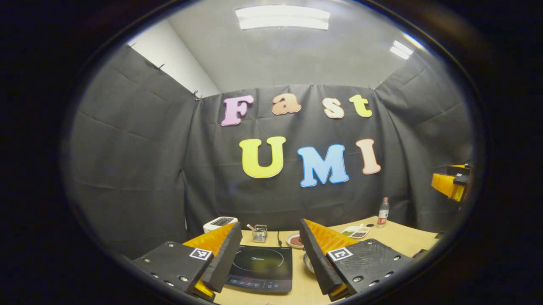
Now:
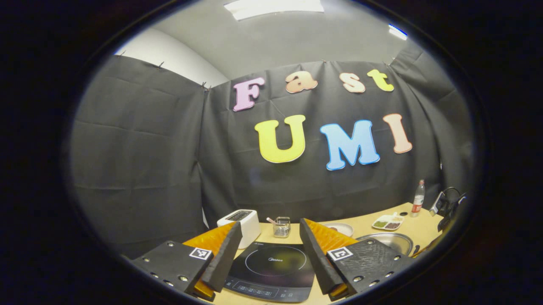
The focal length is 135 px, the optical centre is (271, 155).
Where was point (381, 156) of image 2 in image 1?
[350, 177]
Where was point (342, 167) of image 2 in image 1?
[314, 184]
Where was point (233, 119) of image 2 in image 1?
[220, 133]
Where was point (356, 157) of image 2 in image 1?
[327, 177]
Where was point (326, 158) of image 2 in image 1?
[301, 176]
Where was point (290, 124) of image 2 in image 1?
[271, 144]
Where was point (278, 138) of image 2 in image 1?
[259, 156]
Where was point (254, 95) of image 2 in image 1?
[242, 112]
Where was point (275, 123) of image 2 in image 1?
[258, 141]
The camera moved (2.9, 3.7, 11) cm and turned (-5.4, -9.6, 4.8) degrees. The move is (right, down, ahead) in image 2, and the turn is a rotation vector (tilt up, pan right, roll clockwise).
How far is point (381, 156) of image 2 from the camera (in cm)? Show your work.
Same point in image 1: (350, 177)
Lens distortion: too large to triangulate
Estimated depth ≈ 68.2 cm
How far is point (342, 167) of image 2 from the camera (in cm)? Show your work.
Same point in image 1: (314, 184)
Lens distortion: too large to triangulate
Estimated depth ≈ 75.8 cm
